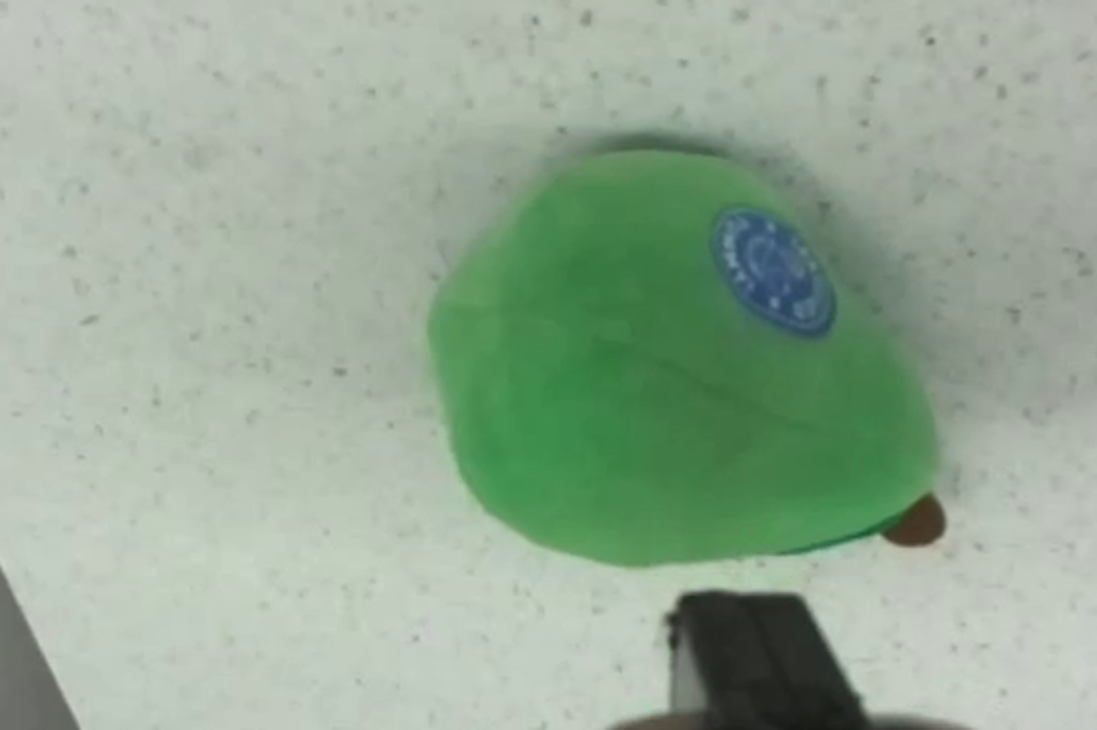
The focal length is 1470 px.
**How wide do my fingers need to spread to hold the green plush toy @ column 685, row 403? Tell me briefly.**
Somewhere near 7.0 centimetres.

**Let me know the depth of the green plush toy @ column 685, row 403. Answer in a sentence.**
I'd say 20.5 centimetres.

